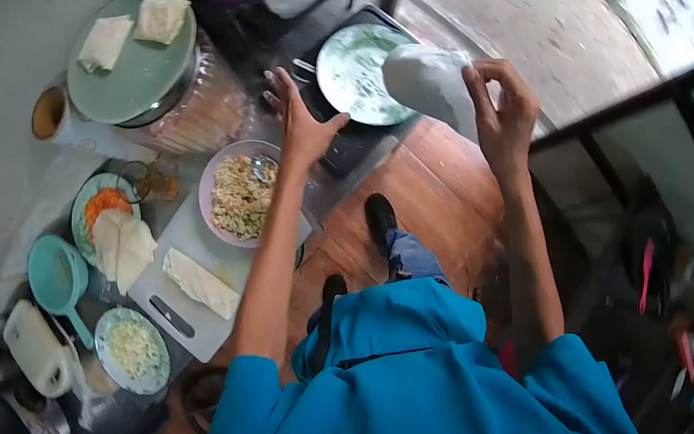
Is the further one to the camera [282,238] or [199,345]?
[199,345]

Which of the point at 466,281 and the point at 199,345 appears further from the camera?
the point at 466,281

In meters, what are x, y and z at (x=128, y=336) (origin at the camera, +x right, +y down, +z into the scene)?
(-0.494, 0.277, 0.650)

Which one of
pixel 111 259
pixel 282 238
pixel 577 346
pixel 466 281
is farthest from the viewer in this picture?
pixel 466 281

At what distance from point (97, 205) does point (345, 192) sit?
0.573 m

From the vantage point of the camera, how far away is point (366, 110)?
65.0cm

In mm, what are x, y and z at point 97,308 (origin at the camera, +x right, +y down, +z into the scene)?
(-600, 223, 669)

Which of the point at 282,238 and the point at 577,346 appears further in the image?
the point at 282,238

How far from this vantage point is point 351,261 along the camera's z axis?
1.465 m

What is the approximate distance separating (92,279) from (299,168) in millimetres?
614

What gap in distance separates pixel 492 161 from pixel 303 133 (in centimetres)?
24.5

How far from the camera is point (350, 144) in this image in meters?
0.664

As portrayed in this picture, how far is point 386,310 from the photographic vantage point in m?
0.564

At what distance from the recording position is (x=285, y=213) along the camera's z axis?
0.421 meters

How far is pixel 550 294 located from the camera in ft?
1.144

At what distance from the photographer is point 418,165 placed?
4.790ft

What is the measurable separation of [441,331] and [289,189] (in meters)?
0.301

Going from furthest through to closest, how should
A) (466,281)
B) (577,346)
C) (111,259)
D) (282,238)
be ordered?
(466,281) > (111,259) > (282,238) > (577,346)

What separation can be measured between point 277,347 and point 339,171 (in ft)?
1.248

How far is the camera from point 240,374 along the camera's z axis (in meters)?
0.335

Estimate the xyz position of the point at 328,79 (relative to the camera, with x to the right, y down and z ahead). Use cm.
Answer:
(-3.0, -26.5, 63.9)

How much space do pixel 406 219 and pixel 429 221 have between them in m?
0.099

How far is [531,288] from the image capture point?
35.9 centimetres
